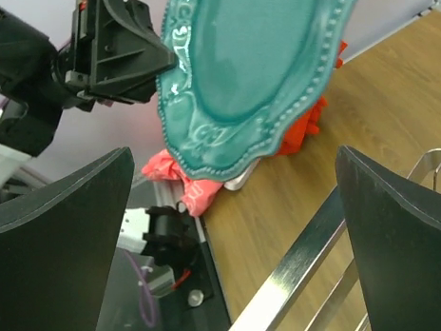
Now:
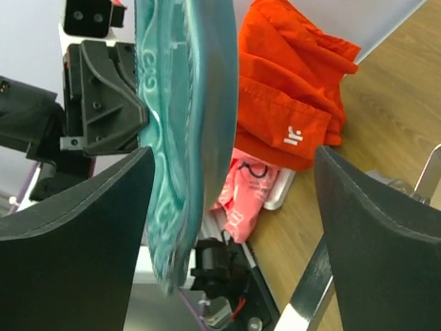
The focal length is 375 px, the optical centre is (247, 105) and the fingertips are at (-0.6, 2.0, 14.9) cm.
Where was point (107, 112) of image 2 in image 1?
[123, 55]
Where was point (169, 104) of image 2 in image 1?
[199, 53]
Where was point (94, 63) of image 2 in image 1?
[114, 9]
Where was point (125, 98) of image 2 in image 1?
[151, 42]
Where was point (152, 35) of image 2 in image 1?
out of view
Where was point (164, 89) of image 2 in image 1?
[197, 40]
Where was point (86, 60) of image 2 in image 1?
[105, 5]
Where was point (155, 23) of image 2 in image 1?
out of view
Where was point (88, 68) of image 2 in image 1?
[107, 12]
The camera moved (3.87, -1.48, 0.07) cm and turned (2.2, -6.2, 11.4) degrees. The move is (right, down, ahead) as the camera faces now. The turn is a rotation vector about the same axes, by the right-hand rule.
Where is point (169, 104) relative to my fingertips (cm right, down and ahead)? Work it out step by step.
Match in image 1: (199, 53)
Lens distortion: small
With the camera's turn undone = (199, 53) rotated by (-2.2, 6.2, -11.4) degrees = (232, 74)
Shift in x = 232 - 169 = 63 px
Pixels from centre = 232 - 247 = -15 px
Depth = (focal length * move right - pixels from centre * move ahead) / shift = (375 * 3.87 - (-15) * 0.07) / 63 = (1451.25 - (-1.05)) / 63 = 1452.3 / 63 = 23.1 cm
Right of the camera = (x - centre x) * depth / focal length = (169 - 247) * 23.1 / 375 = -4.8 cm
Down from the camera = (y - centre y) * depth / focal length = (104 - 105) * 23.1 / 375 = -0.1 cm
Offset = (right, down, depth) - fingertips = (-4.8, -0.1, 23.1) - (-0.6, 2.0, 14.9) = (-4.2, -2.1, 8.2) cm
Between the fingers? no
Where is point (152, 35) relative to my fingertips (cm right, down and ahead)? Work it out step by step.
Match in image 1: out of view, so can't triangulate
Depth by eye: about 25.4 cm
Right of the camera = (x - centre x) * depth / focal length = (152 - 247) * 25.4 / 375 = -6.4 cm
Down from the camera = (y - centre y) * depth / focal length = (35 - 105) * 25.4 / 375 = -4.7 cm
Offset = (right, down, depth) - fingertips = (-6.4, -4.7, 25.4) - (-0.6, 2.0, 14.9) = (-5.8, -6.7, 10.5) cm
Between the fingers? no
